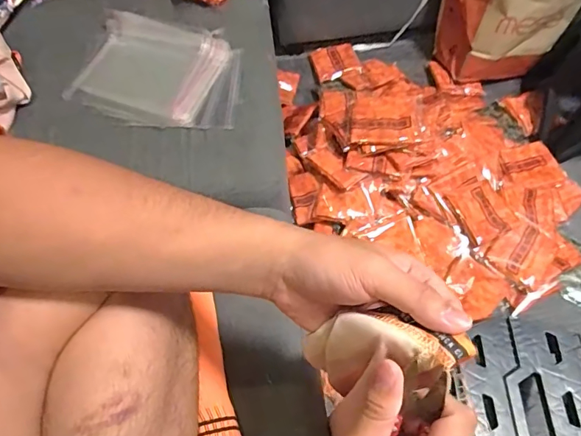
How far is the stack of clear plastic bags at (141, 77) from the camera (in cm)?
65.0
